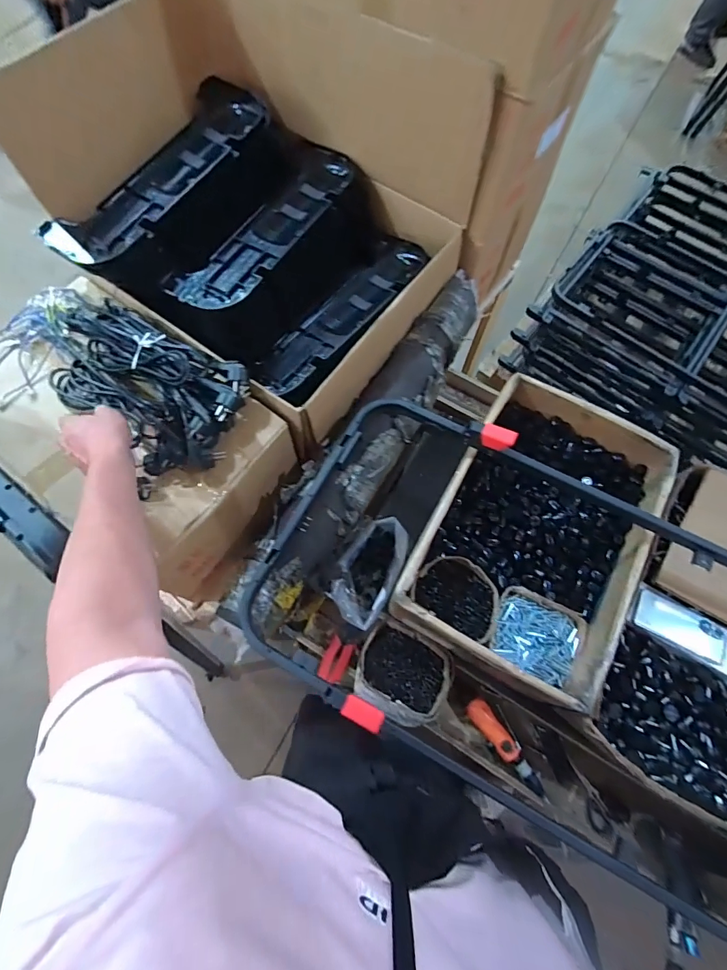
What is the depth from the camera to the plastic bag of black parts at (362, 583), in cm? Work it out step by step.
Edges: (393, 517), (344, 625)
True size across the view ≈ 23.3 cm
Size in pixels = √((393 - 344)² + (625 - 517)²) = 119 px
Focal length ≈ 430 px
Distance from the camera = focal length × true size / size in pixels = 430 × 23.3 / 119 = 84.2 cm
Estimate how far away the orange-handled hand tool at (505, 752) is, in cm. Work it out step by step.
Edges: (469, 702), (545, 795)
True size across the view ≈ 22.1 cm
Size in pixels = √((545 - 469)² + (795 - 702)²) = 120 px
Distance from the camera = focal length × true size / size in pixels = 430 × 22.1 / 120 = 79.2 cm
